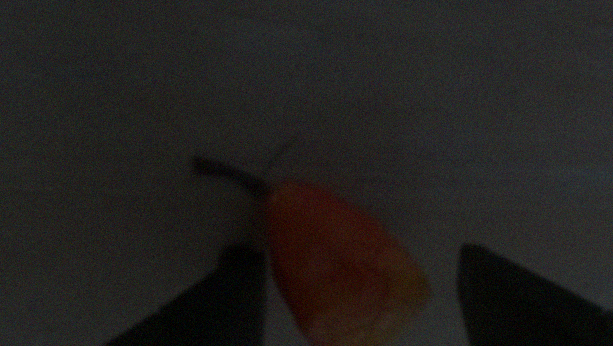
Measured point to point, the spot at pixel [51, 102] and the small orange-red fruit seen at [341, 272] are 6 centimetres apart.
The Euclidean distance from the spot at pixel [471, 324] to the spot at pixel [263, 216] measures 5 centimetres.
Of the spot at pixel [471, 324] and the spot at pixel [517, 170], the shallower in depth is the spot at pixel [471, 324].
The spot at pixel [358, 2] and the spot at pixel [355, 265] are 5 centimetres apart.
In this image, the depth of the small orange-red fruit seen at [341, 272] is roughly 9 centimetres.
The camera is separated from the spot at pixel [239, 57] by 9 centimetres.
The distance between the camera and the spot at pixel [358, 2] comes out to 10 centimetres.
